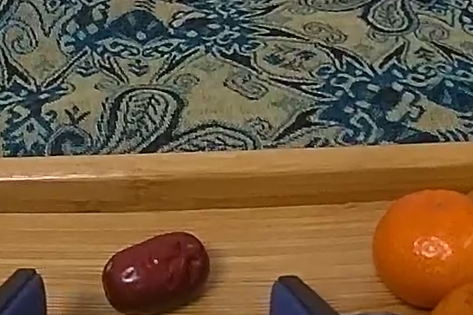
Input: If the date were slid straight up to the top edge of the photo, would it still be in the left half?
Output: yes
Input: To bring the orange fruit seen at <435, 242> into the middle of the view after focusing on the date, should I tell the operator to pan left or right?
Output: right
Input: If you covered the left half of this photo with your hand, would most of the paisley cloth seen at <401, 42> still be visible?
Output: yes
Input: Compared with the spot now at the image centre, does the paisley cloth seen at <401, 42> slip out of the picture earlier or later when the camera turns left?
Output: earlier
